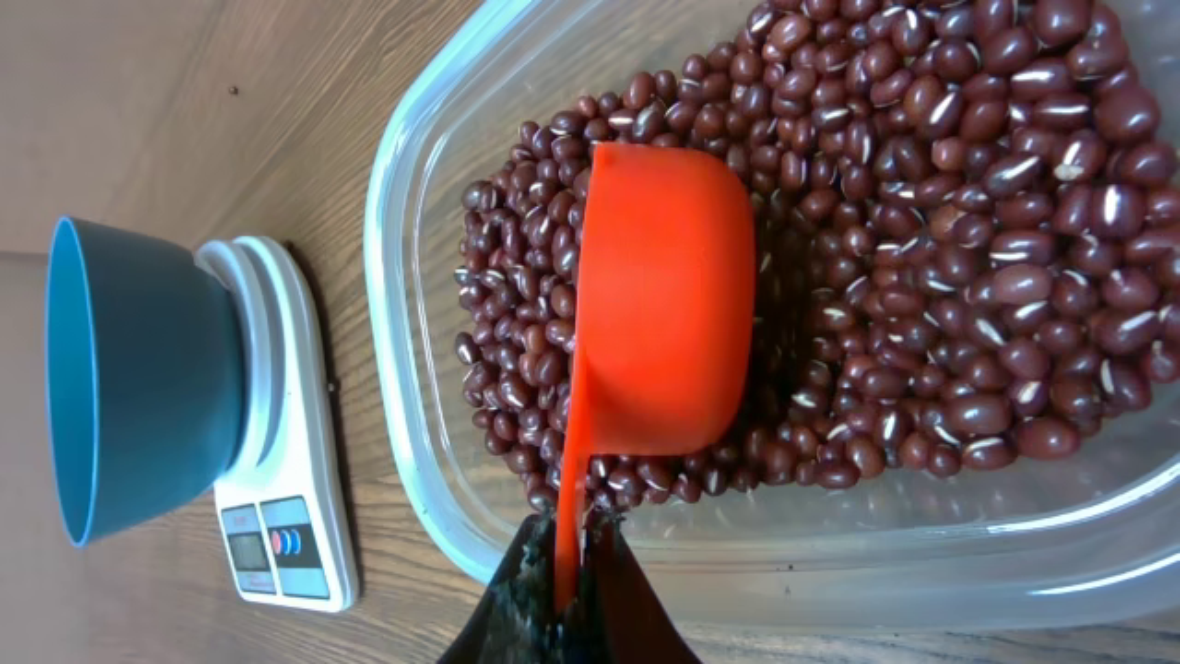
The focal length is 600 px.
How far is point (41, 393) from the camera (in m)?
0.892
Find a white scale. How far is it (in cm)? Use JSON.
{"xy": [281, 498], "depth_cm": 32.6}
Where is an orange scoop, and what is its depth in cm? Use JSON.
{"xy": [666, 264], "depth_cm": 9.3}
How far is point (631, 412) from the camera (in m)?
0.096
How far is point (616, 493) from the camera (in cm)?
12.5
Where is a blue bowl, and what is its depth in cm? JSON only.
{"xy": [144, 377], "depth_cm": 26.1}
